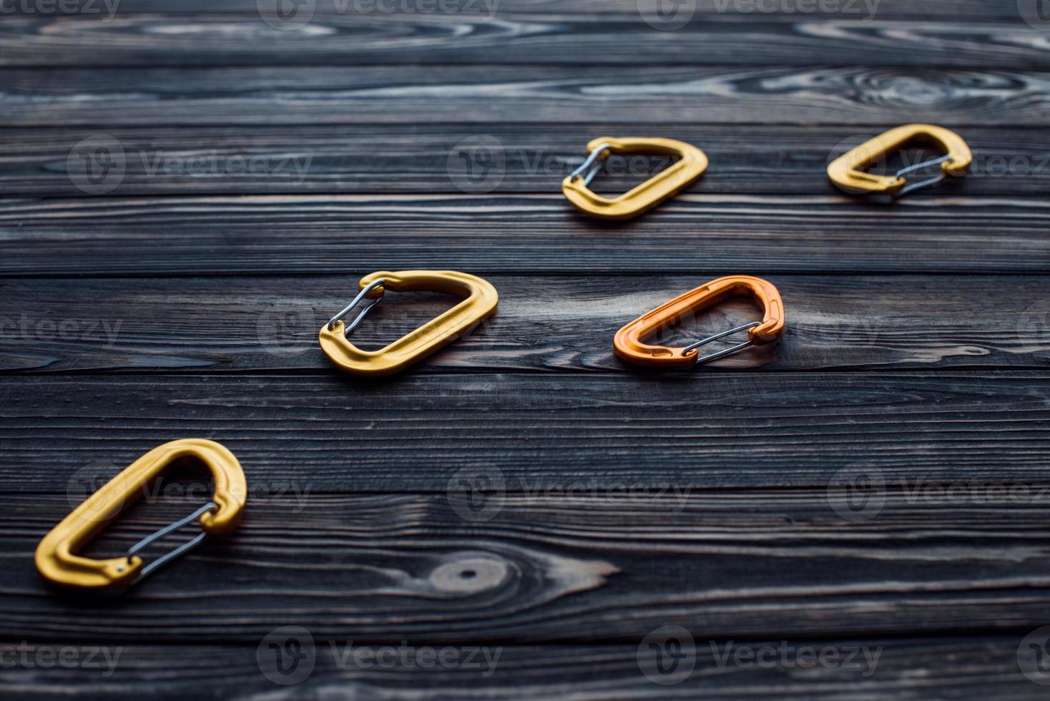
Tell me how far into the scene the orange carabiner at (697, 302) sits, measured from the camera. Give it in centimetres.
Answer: 53.8 centimeters
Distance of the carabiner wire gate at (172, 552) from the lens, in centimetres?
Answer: 45.5 centimeters
